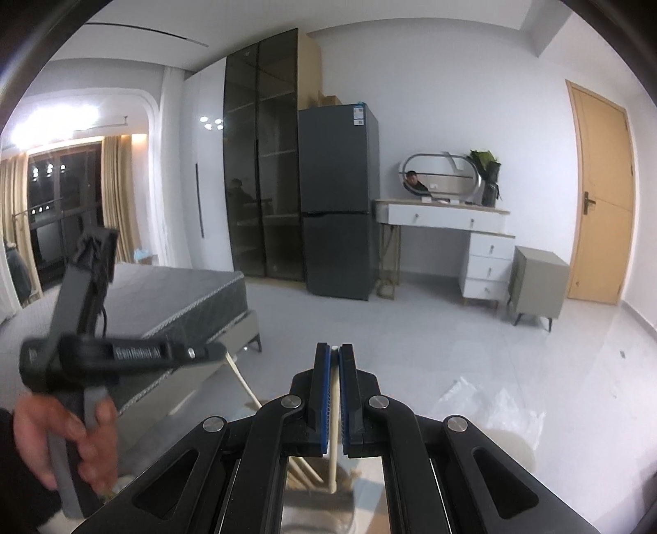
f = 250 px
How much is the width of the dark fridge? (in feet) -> 1.7 ft
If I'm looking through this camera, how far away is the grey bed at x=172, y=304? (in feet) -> 2.9 ft
